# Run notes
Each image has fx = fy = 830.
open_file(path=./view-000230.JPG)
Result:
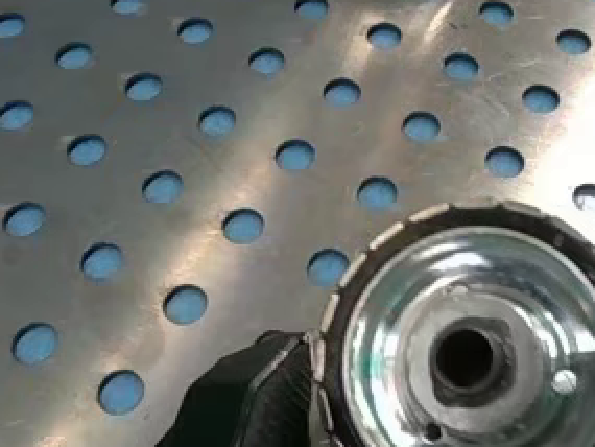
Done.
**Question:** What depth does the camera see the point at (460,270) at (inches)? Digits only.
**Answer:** 4.1

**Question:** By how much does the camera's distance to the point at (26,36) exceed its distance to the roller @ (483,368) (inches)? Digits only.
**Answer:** 2.1

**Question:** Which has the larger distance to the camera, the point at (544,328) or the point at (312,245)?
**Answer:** point at (312,245)

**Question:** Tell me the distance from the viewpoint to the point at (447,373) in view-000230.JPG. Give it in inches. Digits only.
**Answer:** 3.9

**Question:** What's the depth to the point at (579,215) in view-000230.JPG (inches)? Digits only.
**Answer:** 4.8

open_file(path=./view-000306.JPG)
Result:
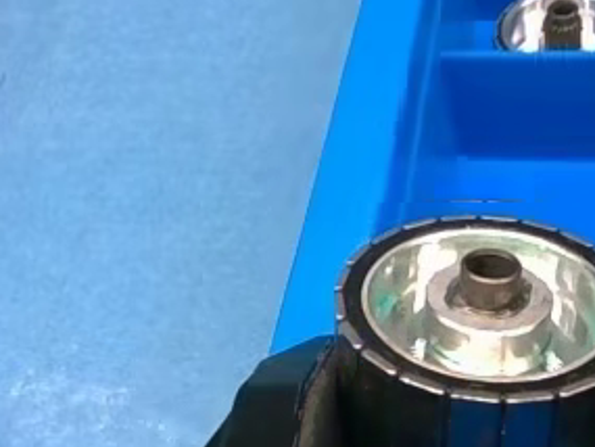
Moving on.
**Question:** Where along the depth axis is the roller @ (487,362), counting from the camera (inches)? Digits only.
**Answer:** 3.5

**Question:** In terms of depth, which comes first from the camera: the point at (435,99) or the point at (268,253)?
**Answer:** point at (435,99)

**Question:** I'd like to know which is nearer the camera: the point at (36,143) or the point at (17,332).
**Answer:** point at (17,332)

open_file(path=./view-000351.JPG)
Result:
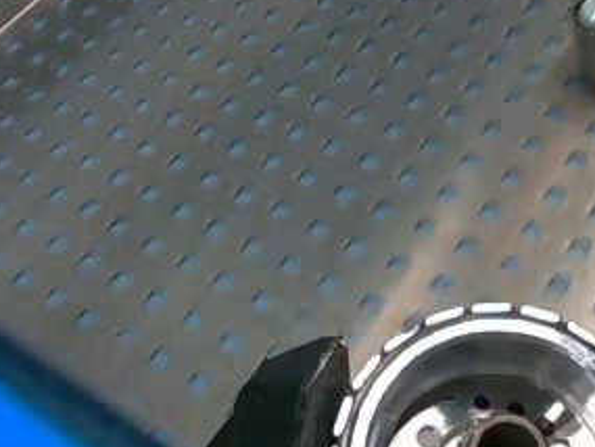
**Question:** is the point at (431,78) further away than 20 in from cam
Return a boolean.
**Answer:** False

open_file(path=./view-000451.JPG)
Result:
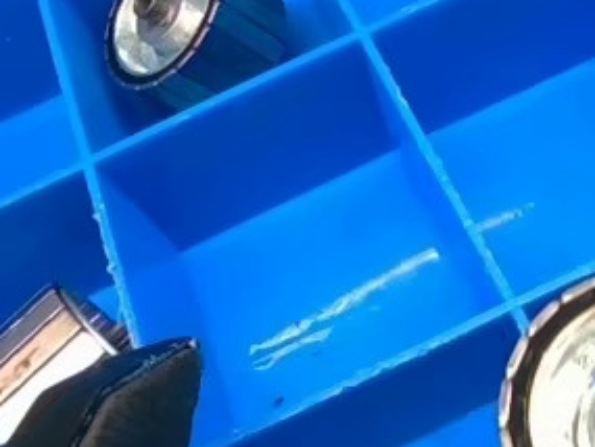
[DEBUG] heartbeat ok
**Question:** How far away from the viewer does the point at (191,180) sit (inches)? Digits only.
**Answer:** 6.0

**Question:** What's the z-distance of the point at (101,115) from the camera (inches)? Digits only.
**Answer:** 6.3

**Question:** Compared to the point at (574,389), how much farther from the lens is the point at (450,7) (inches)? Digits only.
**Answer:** 2.2

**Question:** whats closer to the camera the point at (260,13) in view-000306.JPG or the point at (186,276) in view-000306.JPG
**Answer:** point at (186,276) in view-000306.JPG

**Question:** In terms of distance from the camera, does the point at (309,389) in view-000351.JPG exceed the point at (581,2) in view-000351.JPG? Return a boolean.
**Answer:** False

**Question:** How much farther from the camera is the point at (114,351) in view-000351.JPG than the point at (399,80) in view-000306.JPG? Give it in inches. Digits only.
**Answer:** 4.0

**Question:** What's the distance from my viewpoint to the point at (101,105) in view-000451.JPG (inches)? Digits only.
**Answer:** 6.4

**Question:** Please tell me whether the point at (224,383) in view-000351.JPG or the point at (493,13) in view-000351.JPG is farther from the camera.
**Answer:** point at (493,13) in view-000351.JPG

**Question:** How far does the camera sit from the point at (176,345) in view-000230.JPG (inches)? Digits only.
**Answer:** 4.6

